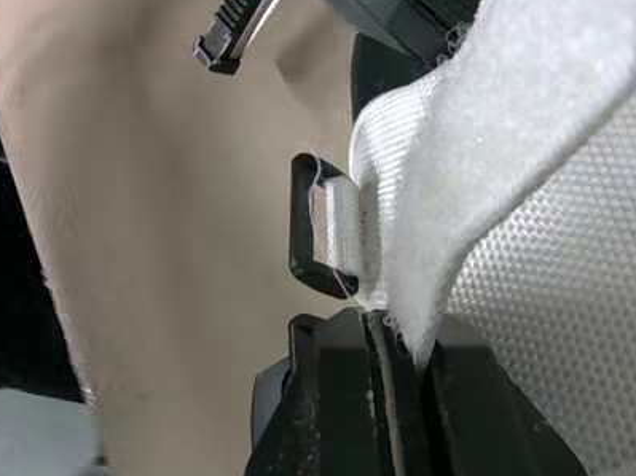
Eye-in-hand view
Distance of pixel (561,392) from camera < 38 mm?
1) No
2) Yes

1

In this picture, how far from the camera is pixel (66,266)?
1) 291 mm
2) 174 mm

1

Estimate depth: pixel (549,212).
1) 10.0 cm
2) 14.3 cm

1

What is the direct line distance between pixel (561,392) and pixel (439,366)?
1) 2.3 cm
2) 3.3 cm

2

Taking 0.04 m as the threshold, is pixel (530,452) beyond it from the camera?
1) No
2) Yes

2

